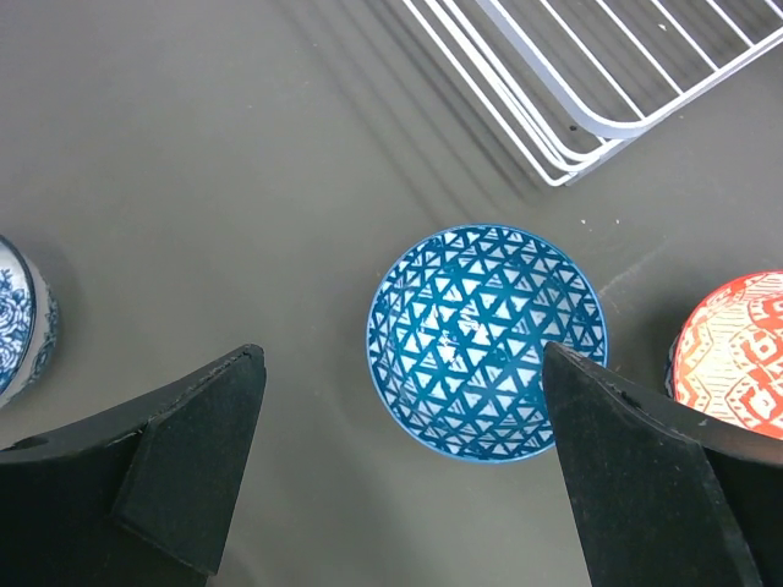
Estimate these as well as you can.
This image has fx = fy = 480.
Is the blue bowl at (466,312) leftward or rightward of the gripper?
right

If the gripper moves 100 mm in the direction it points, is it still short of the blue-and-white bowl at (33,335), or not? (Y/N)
N

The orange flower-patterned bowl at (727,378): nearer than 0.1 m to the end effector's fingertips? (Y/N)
N

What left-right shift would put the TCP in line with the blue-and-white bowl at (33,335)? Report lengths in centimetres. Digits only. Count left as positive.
19.8

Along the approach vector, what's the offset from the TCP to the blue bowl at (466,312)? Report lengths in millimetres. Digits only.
92

